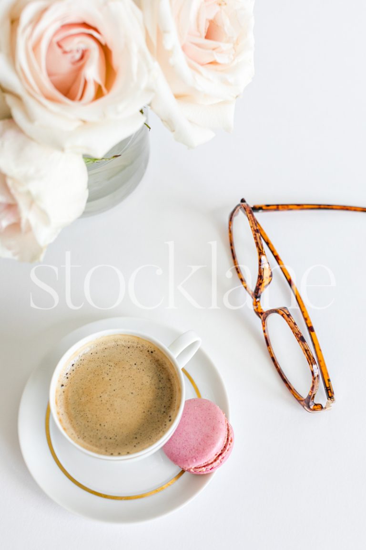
[request] how wide would u say the pink macaron at (200,438) is
Answer in inches. Number only.
[reply] 1.9
[request] Width across the white coffee cup at (174,357), please. Answer in inches. Number only.
[reply] 3.2
[request] Is the white saucer at (104,476) small enough across to fit a 4 in opening?
[reply] No
[request] Depth reading at the white saucer at (104,476) (inches)? Number only.
[reply] 20.6
[request] how far is it the pink macaron at (200,438) to the glass vase at (117,173)
Answer in inches. Number only.
[reply] 7.6
